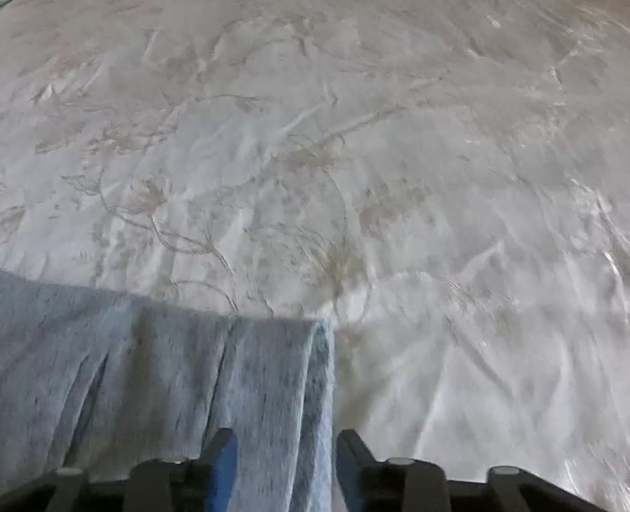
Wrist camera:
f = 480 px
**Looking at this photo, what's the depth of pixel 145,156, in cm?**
Its depth is about 39.3 centimeters.

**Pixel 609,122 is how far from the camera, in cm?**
Roughly 37.3 centimeters from the viewpoint.

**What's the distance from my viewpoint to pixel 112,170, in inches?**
I'd say 15.2 inches.

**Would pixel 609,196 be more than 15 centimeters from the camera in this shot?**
yep

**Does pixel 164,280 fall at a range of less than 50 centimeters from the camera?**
yep

